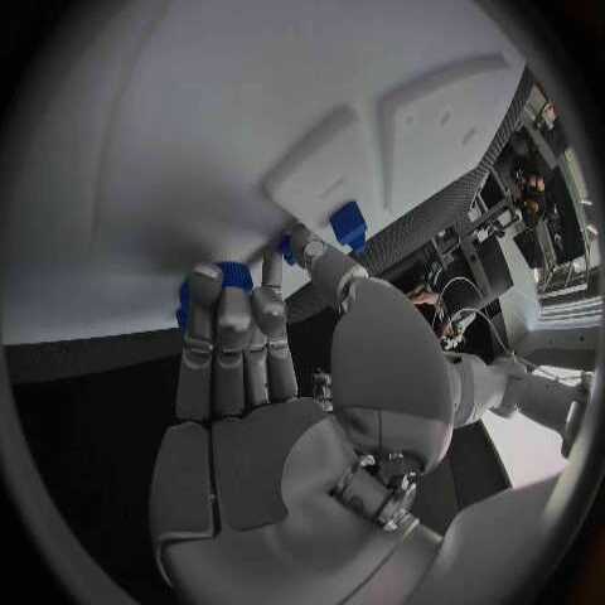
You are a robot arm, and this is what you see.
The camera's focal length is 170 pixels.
Q1. How far apart are pixel 382,153 and pixel 169,308 in real space, point to point (mm)? A rough figure will do. Answer in JSON.
A1. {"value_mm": 188}

Q2. Quick one: depth of pixel 228,281 (mm)? A rough figure will do. Answer in JSON.
A2. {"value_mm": 114}

Q3. How far does pixel 382,153 lie from the point of view of this shot (mm)? A rough figure will do. Answer in JSON.
A3. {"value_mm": 84}

Q4. From where this photo was taken, how far away is pixel 169,308 (mm)? A rough figure will do. Answer in JSON.
A4. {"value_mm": 125}

Q5. Would you say pixel 348,160 sits under 40 millimetres away from the camera? Answer in JSON.
A5. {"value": false}

